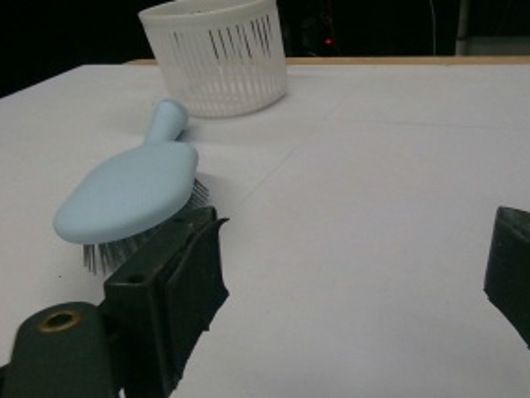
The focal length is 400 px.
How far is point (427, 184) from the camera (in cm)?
25.9
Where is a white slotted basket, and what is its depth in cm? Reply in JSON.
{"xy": [215, 54], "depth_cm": 34.6}
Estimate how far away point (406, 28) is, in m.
1.594
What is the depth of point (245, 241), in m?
0.236
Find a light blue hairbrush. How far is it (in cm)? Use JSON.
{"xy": [128, 186], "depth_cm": 21.4}
